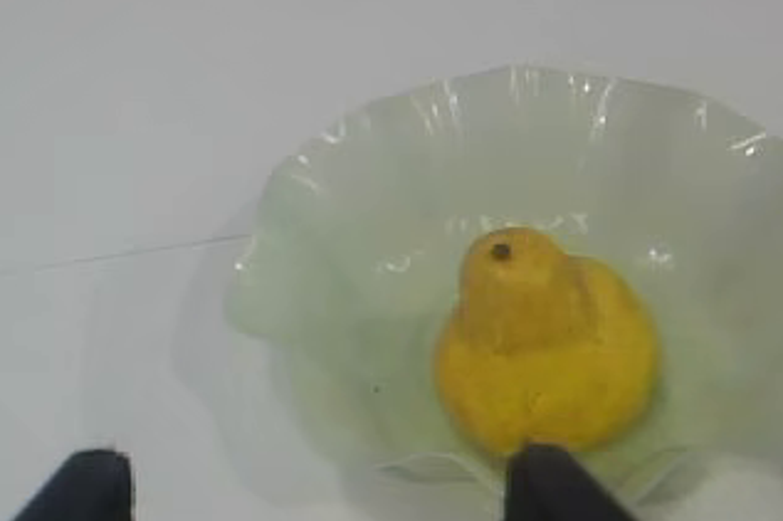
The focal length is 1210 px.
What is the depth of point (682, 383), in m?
0.437
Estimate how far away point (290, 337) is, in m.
0.428
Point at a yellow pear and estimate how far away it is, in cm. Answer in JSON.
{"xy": [544, 356], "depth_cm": 38.3}
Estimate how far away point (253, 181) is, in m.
0.554
